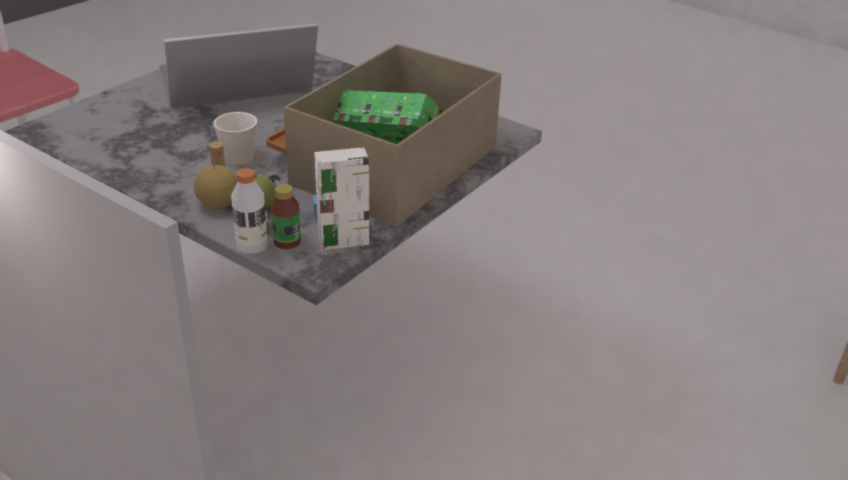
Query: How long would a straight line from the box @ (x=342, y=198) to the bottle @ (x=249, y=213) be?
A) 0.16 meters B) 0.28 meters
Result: A
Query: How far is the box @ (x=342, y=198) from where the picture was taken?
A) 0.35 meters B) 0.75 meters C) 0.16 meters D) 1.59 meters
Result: D
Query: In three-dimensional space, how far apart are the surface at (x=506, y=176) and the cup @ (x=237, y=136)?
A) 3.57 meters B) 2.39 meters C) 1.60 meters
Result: C
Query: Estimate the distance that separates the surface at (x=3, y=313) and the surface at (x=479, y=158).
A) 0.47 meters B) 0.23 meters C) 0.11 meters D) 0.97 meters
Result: D
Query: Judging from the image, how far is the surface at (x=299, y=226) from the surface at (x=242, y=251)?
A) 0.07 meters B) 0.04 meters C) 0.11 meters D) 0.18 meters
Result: C
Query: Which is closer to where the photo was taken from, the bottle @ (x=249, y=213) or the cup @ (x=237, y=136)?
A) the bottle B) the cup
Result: A
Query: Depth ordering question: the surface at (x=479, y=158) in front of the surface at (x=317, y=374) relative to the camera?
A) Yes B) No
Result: A
